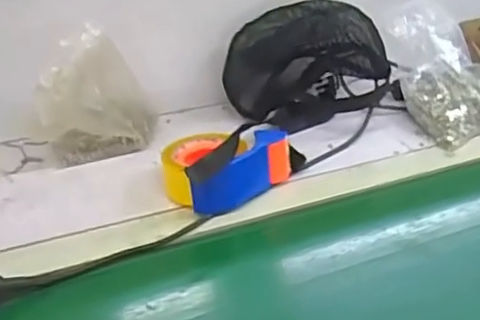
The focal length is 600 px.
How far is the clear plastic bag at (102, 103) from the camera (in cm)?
77.8
